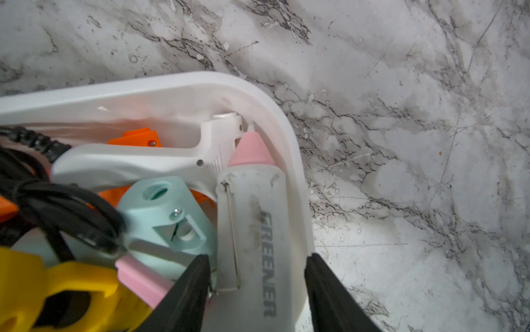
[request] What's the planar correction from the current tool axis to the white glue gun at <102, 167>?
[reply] 8.5 centimetres to the left / 4.0 centimetres up
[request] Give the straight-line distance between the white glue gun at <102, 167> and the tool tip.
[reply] ~9.7 centimetres
